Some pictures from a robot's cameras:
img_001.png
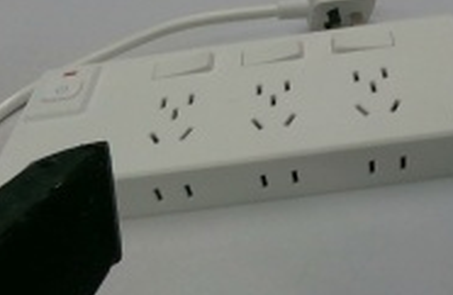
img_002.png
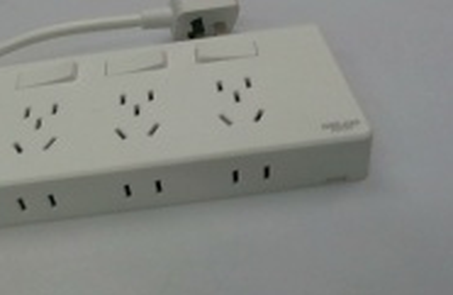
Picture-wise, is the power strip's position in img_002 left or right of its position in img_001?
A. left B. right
A. left
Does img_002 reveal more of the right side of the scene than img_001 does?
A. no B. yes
B. yes
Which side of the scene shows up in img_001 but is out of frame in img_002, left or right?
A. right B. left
B. left
